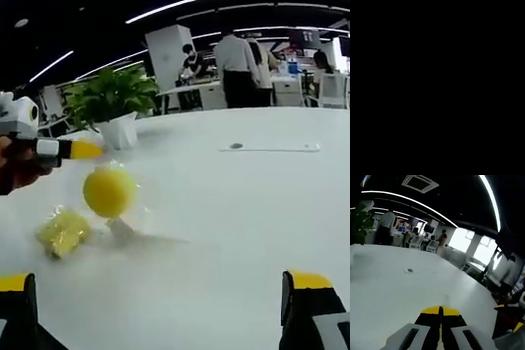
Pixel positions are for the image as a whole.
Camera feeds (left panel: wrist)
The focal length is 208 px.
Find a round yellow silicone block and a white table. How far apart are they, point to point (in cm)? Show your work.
Round yellow silicone block: at (110, 191), depth ≈ 28.9 cm
White table: at (286, 208), depth ≈ 30.1 cm
Offset in the image plane ≈ 28.5 cm
Depth offset = 30.1 − 28.9 = 1.2 cm
Total distance = √(offset in the image plane² + depth offset²) = √(28.5² + 1.2²) = 28.5 cm
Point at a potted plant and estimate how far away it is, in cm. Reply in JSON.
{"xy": [108, 101], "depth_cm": 68.9}
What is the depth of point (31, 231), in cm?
43.1
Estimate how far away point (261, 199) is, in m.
0.340
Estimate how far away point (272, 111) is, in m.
0.830
